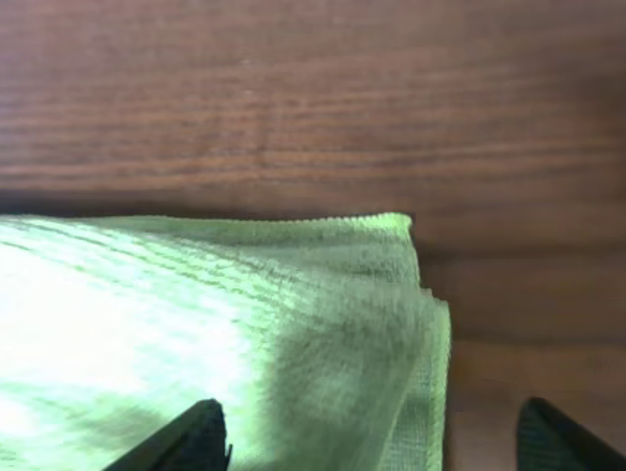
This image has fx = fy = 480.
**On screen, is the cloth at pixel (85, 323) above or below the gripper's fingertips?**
above

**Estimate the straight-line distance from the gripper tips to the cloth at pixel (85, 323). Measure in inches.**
4.3 inches

